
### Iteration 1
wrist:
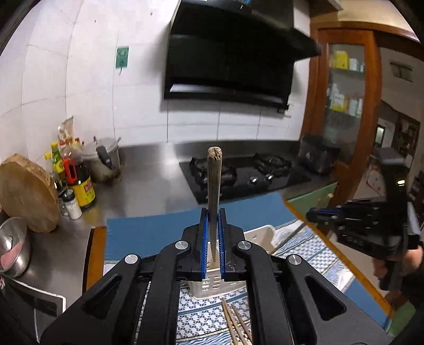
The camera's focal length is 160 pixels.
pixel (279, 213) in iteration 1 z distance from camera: 57.5 cm
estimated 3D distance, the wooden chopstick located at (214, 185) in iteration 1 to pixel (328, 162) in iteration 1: 116.7 cm

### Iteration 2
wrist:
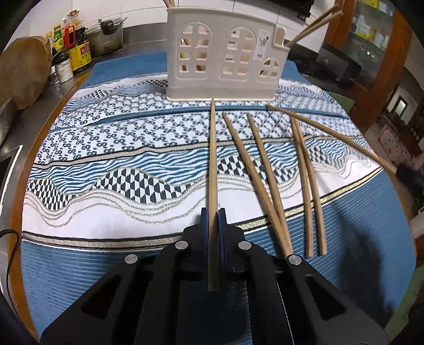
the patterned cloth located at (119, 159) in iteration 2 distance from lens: 15.6 cm
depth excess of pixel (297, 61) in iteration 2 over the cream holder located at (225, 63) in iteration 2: 50.4 cm
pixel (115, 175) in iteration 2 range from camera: 14.5 cm
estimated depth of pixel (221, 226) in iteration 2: 9.8 cm
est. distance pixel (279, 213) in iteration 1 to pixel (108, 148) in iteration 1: 80.0 cm
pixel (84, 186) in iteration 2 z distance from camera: 13.1 cm
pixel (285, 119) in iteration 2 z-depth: 24.1 cm
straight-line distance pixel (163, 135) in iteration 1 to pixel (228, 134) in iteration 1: 43.0 cm
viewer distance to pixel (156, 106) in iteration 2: 21.0 cm
